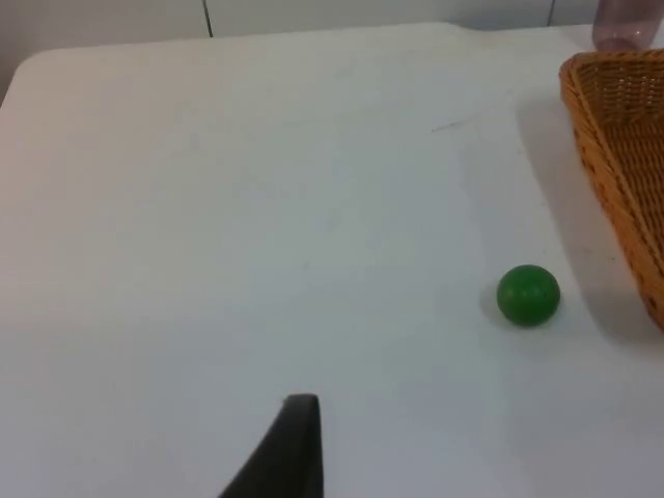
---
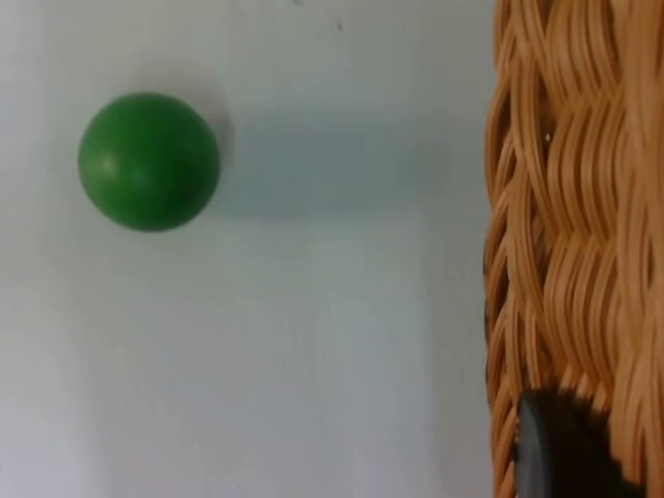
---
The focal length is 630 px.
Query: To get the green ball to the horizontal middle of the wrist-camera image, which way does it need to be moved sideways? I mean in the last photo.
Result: right
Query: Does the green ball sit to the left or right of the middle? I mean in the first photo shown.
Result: right
